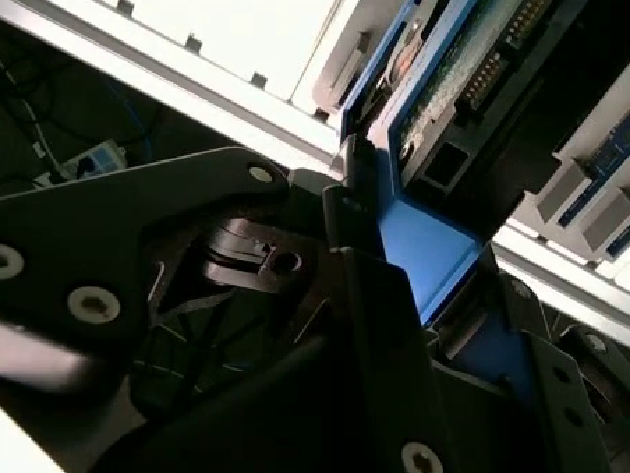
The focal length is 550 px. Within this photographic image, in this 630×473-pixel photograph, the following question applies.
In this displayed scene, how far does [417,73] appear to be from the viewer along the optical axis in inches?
6.23

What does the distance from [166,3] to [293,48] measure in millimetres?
70

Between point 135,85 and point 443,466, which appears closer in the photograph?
point 443,466

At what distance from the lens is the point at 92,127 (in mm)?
1255

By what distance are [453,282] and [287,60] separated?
0.212 metres

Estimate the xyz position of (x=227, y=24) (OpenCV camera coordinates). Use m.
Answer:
(-0.046, -0.114, 0.299)

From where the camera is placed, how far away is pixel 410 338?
83 mm

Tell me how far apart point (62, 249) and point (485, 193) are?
0.281 feet

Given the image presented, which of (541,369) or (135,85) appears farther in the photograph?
(135,85)

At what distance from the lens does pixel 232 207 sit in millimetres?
100

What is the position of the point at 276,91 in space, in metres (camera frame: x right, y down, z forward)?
(-0.021, -0.082, 0.314)

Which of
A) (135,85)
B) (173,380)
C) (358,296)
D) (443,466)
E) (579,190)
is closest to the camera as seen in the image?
(443,466)

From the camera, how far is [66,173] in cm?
127.3

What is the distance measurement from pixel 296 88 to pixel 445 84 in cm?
18.6

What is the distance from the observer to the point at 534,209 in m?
0.318

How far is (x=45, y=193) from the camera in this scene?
83 millimetres

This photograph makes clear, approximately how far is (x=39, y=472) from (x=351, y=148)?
0.115 metres

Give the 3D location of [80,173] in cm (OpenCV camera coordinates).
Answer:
(-52.8, -14.2, 129.0)

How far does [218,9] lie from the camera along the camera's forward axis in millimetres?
296

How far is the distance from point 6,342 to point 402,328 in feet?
0.170

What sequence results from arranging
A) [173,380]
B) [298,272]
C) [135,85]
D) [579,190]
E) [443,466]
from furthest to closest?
[173,380] > [135,85] > [579,190] > [298,272] > [443,466]

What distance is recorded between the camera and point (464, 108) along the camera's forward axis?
0.120 m

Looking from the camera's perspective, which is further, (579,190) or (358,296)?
(579,190)
